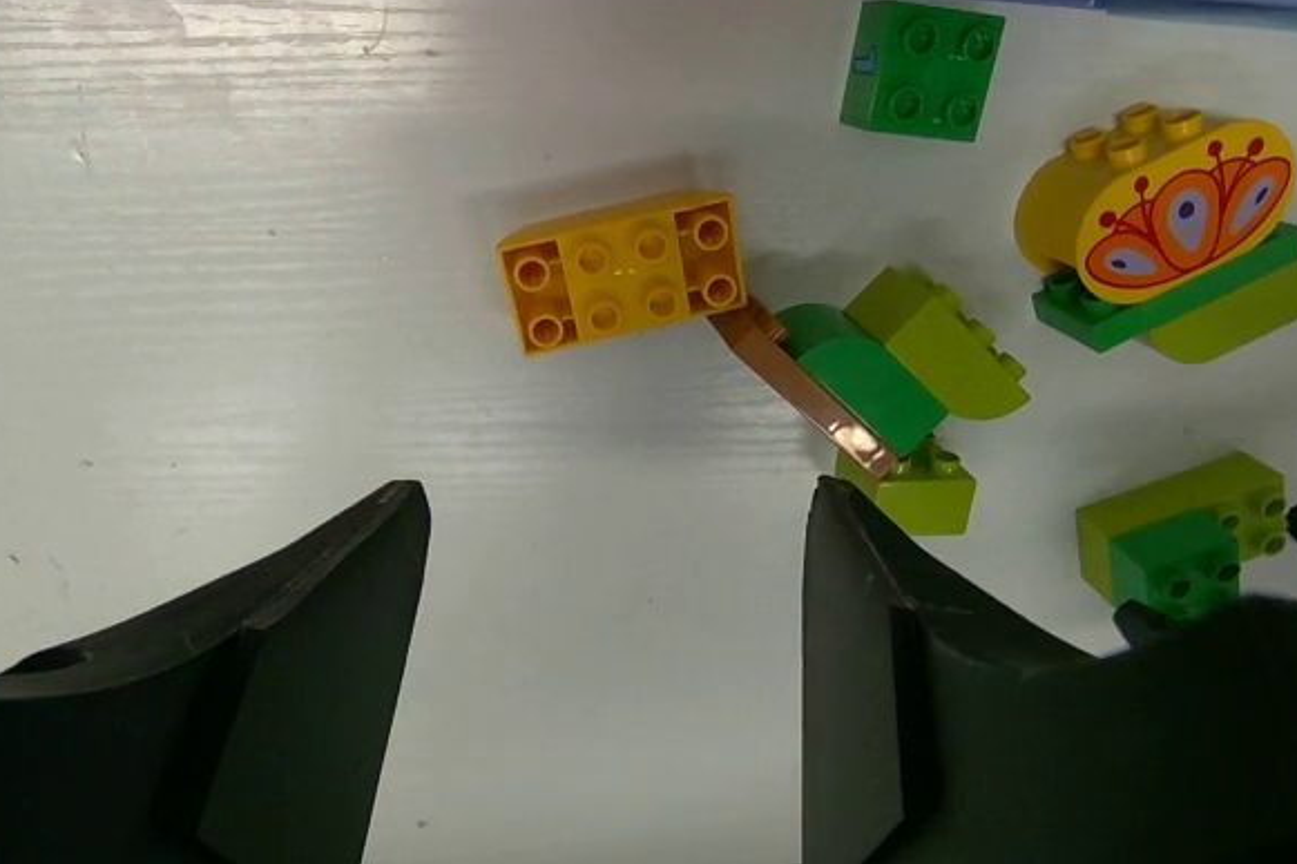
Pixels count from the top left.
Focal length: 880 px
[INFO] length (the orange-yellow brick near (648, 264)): 63 millimeters.
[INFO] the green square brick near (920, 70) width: 36 millimeters.
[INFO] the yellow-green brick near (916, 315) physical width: 22 millimeters.
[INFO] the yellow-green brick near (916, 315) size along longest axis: 55 millimeters.
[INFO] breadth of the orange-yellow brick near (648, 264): 33 millimeters.
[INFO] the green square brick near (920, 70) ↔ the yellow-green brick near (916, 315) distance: 63 millimeters.
